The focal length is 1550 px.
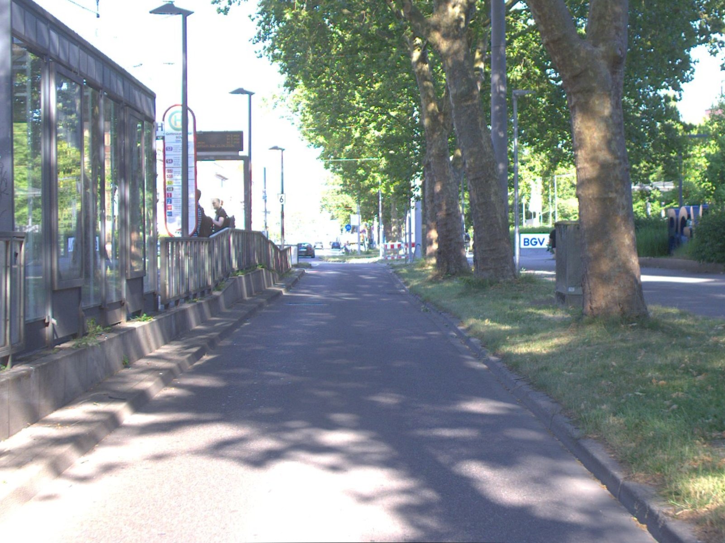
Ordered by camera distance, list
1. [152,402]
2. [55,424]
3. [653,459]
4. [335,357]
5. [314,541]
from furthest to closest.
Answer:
[335,357]
[152,402]
[55,424]
[653,459]
[314,541]

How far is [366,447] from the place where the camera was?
35.2 feet

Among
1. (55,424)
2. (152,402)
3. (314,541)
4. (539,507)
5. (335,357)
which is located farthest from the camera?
(335,357)

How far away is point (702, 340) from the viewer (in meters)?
16.0

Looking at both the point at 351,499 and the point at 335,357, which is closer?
the point at 351,499

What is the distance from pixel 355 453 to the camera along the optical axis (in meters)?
10.6

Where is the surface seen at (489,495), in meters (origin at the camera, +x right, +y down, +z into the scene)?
(0.73, 1.29, 8.95)

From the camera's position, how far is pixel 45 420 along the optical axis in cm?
1098

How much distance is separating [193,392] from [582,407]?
4040mm

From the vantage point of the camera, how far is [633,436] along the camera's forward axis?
32.9 feet

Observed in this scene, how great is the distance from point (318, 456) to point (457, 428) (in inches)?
73.0

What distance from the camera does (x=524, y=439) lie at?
11308 millimetres

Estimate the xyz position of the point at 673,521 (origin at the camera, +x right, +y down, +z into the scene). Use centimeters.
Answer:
(155, 124, 777)

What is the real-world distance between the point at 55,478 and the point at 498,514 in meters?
2.63

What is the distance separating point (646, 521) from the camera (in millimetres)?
8243

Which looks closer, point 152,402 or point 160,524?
point 160,524

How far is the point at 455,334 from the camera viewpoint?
2223 cm

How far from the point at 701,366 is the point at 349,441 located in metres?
4.02

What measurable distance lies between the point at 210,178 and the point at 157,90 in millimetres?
6876

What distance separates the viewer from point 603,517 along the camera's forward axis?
8281 millimetres

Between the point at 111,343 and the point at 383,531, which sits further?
the point at 111,343

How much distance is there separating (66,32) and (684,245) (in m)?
40.4

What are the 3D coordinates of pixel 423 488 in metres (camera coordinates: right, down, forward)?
(0.36, 1.26, 9.04)
